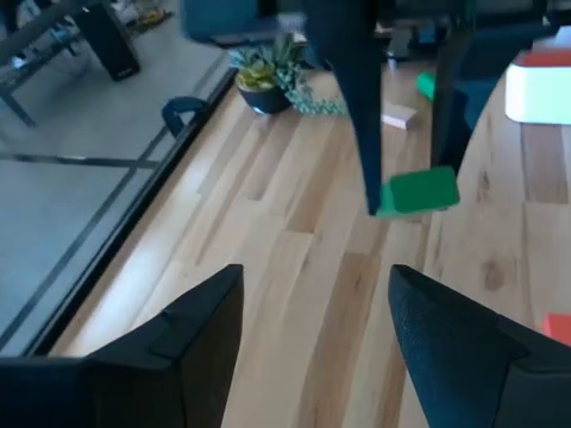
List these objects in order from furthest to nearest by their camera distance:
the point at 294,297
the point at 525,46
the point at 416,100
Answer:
the point at 416,100
the point at 294,297
the point at 525,46

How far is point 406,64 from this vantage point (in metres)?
0.652

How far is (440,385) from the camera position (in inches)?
3.17

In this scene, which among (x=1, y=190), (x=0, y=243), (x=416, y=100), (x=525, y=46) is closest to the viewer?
(x=525, y=46)

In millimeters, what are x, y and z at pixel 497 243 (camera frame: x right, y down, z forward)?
(219, 30, 394)

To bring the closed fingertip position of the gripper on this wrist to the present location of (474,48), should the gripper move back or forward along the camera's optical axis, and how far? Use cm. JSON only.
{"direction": "forward", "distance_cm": 2.6}

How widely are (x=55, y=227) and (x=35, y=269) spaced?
288mm

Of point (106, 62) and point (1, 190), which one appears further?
point (106, 62)

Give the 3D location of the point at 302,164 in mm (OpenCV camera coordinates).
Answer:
(25, -71, 561)

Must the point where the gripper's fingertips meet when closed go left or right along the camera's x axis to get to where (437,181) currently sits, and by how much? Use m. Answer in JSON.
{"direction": "right", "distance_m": 0.044}

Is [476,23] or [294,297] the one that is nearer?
[476,23]

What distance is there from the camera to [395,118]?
553mm

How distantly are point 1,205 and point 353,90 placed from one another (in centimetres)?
307.0

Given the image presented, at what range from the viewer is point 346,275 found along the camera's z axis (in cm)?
42.1

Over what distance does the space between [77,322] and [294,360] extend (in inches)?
11.49

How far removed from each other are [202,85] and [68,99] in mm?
1408

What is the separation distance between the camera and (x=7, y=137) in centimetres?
319.3

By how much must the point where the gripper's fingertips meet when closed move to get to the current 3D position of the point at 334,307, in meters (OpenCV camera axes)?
(0.041, 0.077, 0.290)

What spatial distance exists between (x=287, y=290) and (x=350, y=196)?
149 mm

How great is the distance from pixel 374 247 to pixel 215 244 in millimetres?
204

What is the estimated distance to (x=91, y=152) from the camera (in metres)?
2.662

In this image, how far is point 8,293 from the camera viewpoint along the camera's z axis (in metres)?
1.955

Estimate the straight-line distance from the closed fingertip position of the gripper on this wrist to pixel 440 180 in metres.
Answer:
0.064

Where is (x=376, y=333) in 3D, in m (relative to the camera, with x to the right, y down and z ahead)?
(0.088, 0.115, 0.369)

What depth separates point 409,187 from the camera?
14.2 cm

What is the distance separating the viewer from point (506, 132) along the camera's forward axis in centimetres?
48.9

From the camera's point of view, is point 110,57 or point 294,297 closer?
point 294,297
